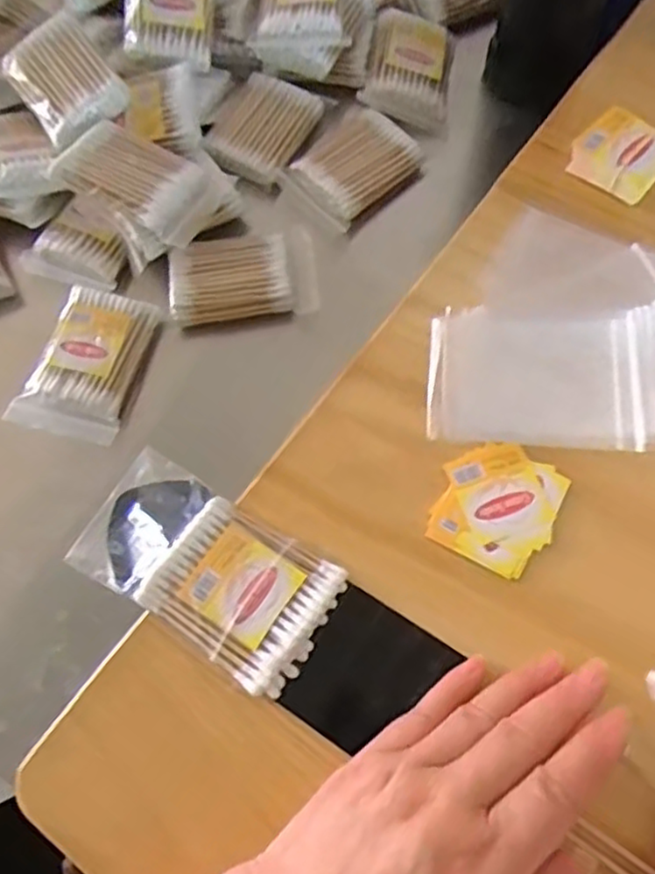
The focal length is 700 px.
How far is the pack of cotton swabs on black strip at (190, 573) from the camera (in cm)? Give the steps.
Opposite edges: (107, 497), (313, 645)
True size ≈ 11.5 cm
Size in the image = √((313 − 107)² + (645 − 497)²) = 254 px
Depth = focal length × true size ÷ size in the image = 700 × 11.5 ÷ 254 = 31.7 cm
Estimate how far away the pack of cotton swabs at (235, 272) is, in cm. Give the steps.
Opposite edges: (168, 285), (316, 266)
True size ≈ 9.3 cm
Size in the image = √((316 − 168)² + (285 − 266)²) = 149 px
Depth = focal length × true size ÷ size in the image = 700 × 9.3 ÷ 149 = 43.7 cm
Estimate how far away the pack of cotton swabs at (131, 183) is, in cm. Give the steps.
Opposite edges: (73, 143), (208, 223)
True size ≈ 9.5 cm
Size in the image = √((208 − 73)² + (223 − 143)²) = 157 px
Depth = focal length × true size ÷ size in the image = 700 × 9.5 ÷ 157 = 42.4 cm
